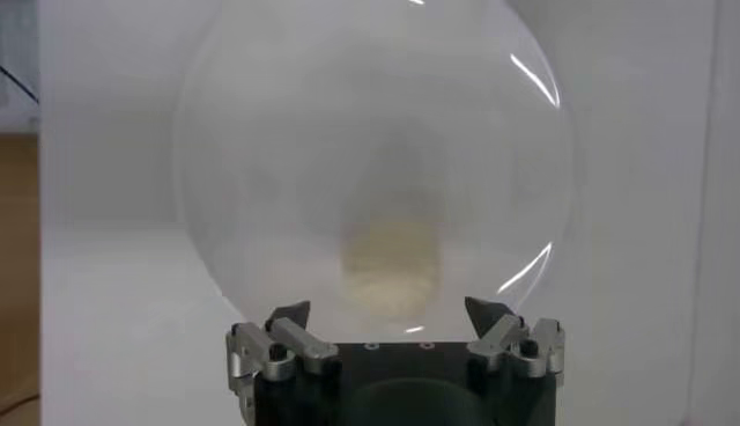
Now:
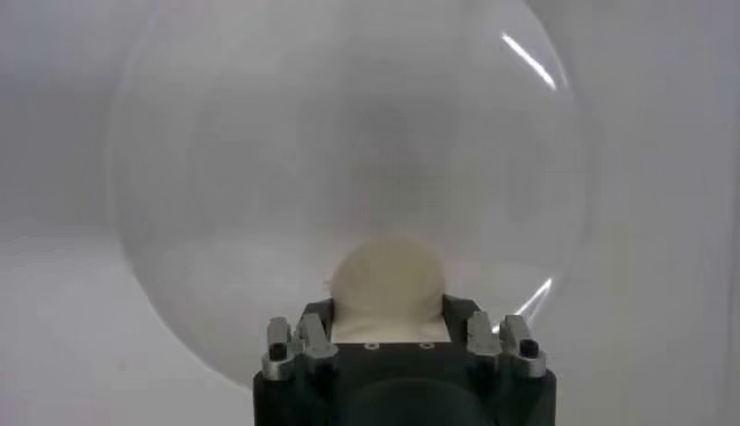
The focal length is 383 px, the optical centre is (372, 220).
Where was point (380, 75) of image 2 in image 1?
[401, 82]
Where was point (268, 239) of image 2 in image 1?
[299, 217]
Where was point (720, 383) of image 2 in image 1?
[684, 368]
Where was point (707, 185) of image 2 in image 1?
[676, 192]
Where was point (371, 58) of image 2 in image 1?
[394, 66]
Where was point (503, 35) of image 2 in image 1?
[507, 53]
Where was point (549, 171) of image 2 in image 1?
[542, 171]
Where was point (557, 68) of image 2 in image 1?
[551, 81]
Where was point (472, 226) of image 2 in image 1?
[474, 215]
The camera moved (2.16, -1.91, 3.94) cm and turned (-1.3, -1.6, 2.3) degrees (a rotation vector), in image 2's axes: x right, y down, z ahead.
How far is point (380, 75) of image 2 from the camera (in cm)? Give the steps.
Match in image 1: (401, 82)
Lens distortion: small
Corrected for the turn = (401, 82) rotated by (1.3, 1.6, -2.3) degrees = (406, 70)
Parallax in x = 406 − 380 = 26 px
Pixels from centre = 406 − 372 = 34 px
Depth = (focal length × move right − pixels from centre × move ahead) / parallax = (383 × 2.16 − 34 × 3.94) / 26 = (827.28 − 133.96) / 26 = 693.32 / 26 = 26.7 cm
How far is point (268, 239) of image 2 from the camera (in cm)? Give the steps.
Match in image 1: (299, 217)
Lens distortion: small
Corrected for the turn = (299, 217) rotated by (1.3, 1.6, -2.3) degrees = (310, 211)
Parallax in x = 310 − 268 = 42 px
Pixels from centre = 310 − 372 = -62 px
Depth = (focal length × move right − pixels from centre × move ahead) / parallax = (383 × 2.16 − (-62) × 3.94) / 42 = (827.28 − (-244.28)) / 42 = 1071.56 / 42 = 25.5 cm
